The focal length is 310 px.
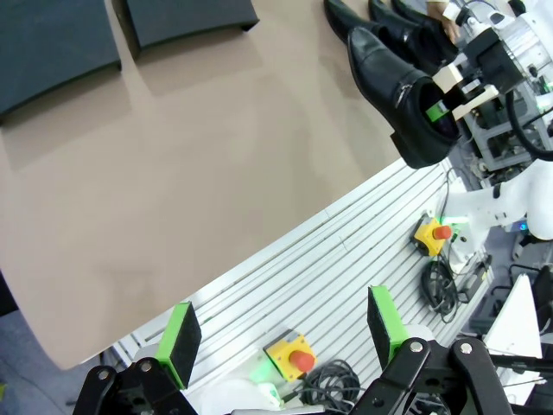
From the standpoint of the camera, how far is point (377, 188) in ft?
2.556

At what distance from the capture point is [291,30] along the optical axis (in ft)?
1.904

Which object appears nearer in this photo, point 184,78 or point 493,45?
point 493,45

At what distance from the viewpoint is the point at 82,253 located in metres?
0.381

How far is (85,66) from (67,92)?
76mm

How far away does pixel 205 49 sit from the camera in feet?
1.634

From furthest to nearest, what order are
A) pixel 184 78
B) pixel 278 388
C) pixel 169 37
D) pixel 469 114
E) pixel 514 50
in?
pixel 469 114 > pixel 278 388 > pixel 184 78 > pixel 169 37 > pixel 514 50

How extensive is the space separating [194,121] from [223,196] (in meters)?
0.130

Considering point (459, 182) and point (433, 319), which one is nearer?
point (433, 319)

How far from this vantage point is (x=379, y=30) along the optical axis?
0.561 m

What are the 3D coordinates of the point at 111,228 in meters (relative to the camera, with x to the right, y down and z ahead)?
(-0.234, 0.023, 0.403)

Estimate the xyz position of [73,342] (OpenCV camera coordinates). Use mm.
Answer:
(-289, 185, 354)

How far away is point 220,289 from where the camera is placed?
23.26 inches

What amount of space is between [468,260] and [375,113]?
61.3 cm

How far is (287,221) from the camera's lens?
0.515 meters

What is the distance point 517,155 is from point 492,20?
231.9 cm

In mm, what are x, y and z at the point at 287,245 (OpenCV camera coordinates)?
(20, 69, 658)

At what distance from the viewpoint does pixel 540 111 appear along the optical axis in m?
1.580

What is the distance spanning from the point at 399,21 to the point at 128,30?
625 millimetres

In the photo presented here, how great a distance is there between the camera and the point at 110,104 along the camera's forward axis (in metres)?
0.422

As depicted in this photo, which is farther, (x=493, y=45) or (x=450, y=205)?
(x=450, y=205)

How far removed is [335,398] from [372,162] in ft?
1.743

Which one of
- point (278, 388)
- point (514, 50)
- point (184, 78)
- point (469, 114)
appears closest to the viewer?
point (514, 50)
